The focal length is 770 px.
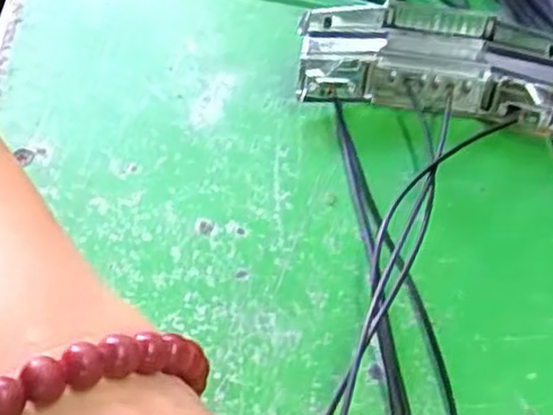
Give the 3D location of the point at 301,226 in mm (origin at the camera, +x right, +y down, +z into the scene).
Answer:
(8, 7, 264)

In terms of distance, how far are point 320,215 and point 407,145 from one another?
4.6 centimetres

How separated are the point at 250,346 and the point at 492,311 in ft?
0.252

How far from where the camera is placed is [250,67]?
31.8 cm

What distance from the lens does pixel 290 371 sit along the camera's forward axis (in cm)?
23.0

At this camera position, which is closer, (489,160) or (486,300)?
(486,300)

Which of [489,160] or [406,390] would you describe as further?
[489,160]

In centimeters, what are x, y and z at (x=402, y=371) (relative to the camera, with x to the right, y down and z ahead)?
(3.7, 4.8, 22.9)

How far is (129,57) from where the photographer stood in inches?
12.61

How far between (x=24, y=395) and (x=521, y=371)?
15.6 cm

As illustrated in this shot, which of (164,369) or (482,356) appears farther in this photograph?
(482,356)

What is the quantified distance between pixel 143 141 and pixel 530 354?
0.154m

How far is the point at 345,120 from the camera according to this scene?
0.298 m

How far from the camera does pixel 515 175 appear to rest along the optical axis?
0.278m

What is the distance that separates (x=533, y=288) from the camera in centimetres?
25.0

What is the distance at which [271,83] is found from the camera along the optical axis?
31.2 centimetres

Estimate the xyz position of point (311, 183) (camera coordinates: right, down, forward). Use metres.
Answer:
(0.012, -0.008, 0.275)

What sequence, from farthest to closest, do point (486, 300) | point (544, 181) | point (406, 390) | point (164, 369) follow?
point (544, 181) → point (486, 300) → point (406, 390) → point (164, 369)

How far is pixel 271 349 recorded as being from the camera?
9.23 inches

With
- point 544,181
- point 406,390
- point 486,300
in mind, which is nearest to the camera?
point 406,390

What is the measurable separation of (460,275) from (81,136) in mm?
147

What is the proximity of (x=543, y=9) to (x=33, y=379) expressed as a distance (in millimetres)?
284

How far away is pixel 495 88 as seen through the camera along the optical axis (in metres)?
0.290
